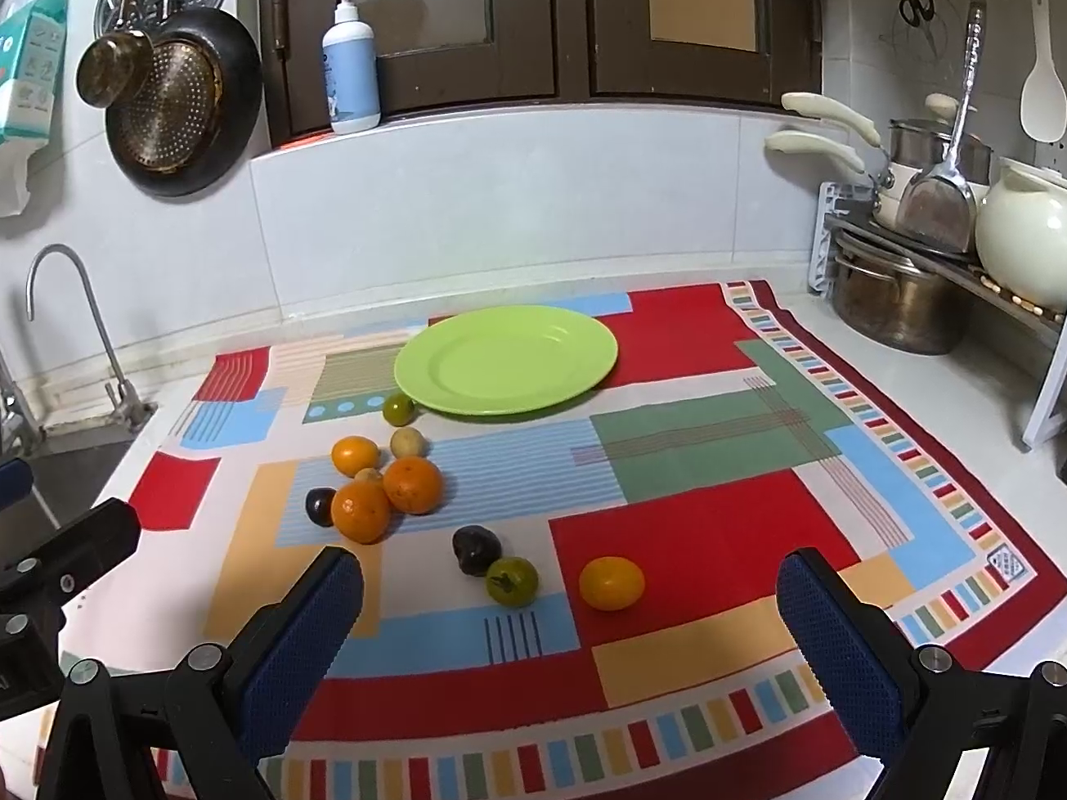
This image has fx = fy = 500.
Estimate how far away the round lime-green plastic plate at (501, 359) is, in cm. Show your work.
Actual size ≈ 21.8 cm
Opposite edges: (394, 373), (616, 347)
Size in pixels = √((616 - 394)² + (373 - 347)²) = 224 px
Distance = focal length · actual size / size in pixels = 500 · 21.8 / 224 = 48.7 cm
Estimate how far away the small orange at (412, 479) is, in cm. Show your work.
Actual size ≈ 3.8 cm
Opposite edges: (412, 456), (412, 514)
Size in pixels = 514 - 456 = 58 px
Distance = focal length · actual size / size in pixels = 500 · 3.8 / 58 = 32.8 cm
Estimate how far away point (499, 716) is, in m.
0.211
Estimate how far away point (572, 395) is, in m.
0.420
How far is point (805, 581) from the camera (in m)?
0.089
